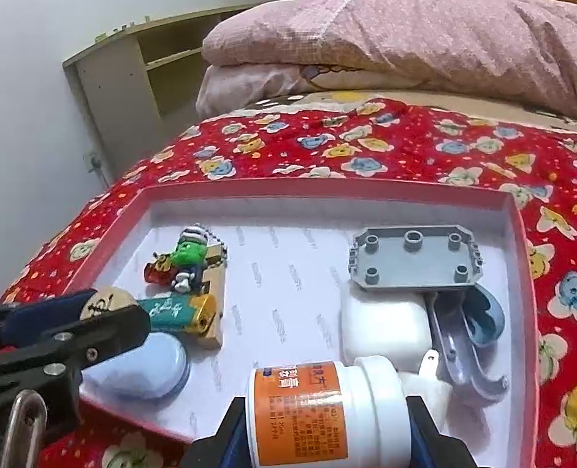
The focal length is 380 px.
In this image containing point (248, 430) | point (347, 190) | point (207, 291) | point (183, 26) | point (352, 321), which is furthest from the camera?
point (183, 26)

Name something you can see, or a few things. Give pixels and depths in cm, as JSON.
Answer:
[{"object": "orange-labelled jar", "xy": [324, 429], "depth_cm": 8.3}]

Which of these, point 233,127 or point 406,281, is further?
point 233,127

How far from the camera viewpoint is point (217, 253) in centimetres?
24.8

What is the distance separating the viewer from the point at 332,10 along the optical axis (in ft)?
2.304

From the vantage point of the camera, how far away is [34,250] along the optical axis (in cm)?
122.8

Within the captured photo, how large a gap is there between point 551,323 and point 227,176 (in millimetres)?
325

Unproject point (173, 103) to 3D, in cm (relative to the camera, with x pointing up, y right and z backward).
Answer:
(63.7, -54.9, -167.2)

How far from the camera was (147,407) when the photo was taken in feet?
0.607

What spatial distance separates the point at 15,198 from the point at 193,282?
1.326 m

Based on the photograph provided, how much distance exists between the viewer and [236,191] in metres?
0.279

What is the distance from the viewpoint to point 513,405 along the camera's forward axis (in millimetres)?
137

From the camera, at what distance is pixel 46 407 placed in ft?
0.253

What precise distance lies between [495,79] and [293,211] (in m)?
0.501

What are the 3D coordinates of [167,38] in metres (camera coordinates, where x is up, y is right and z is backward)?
(0.856, -0.525, -1.415)

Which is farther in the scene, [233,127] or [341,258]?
[233,127]

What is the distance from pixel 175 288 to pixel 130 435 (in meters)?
0.100

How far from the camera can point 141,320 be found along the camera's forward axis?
0.508ft
